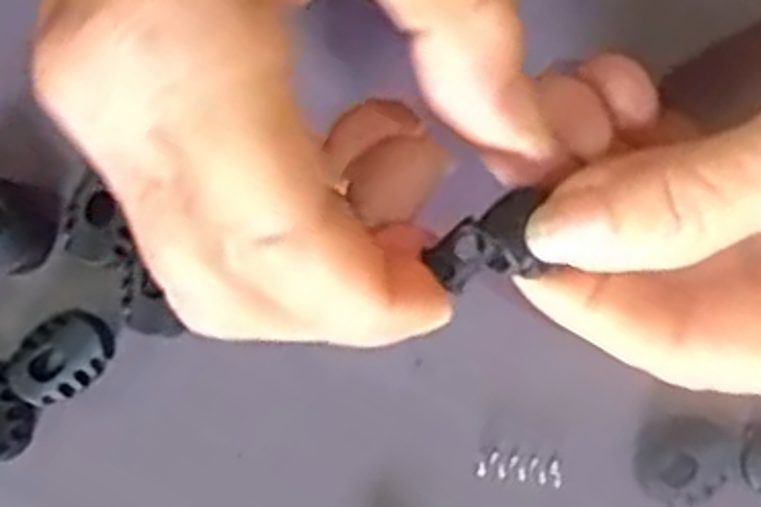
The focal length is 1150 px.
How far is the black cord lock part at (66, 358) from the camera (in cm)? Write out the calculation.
Opposite edges: (17, 398), (102, 318)
Real size ≈ 2.6 cm
Apparent size = sqrt((102 - 17)^2 + (398 - 318)^2) = 117 px
Depth = focal length * real size / apparent size = 1150 * 2.6 / 117 = 25.6 cm
